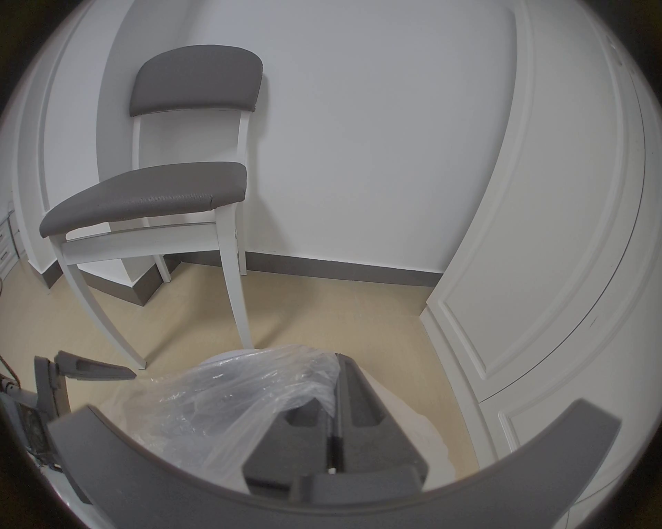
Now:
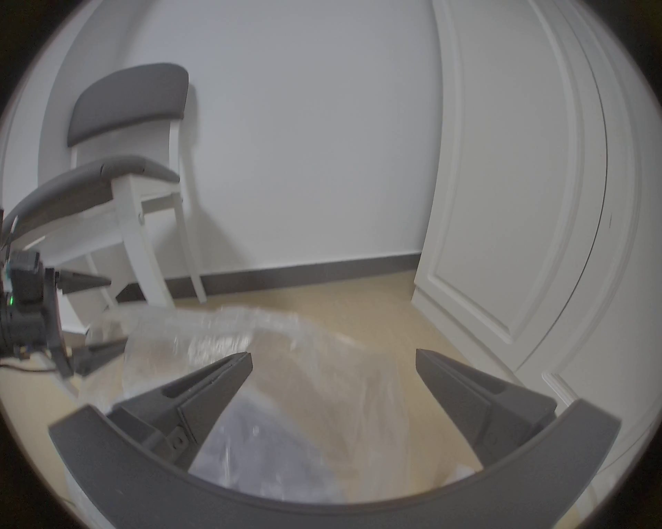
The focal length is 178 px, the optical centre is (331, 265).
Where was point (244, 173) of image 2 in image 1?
[304, 174]
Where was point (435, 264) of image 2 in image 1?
[448, 294]
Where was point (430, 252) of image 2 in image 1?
[447, 281]
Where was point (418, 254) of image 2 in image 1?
[439, 275]
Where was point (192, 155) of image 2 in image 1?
[258, 147]
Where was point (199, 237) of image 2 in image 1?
[251, 220]
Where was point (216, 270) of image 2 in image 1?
[260, 250]
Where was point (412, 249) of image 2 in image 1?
[435, 269]
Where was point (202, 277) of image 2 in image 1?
[246, 253]
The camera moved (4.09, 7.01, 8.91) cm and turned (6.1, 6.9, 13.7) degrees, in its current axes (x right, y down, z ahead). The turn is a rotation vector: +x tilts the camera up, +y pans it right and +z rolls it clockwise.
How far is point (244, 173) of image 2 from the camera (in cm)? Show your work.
In image 1: (304, 174)
Lens distortion: too large to triangulate
Depth ≈ 46.1 cm
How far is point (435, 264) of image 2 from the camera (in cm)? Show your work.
In image 1: (448, 294)
Lens distortion: too large to triangulate
Depth ≈ 47.5 cm
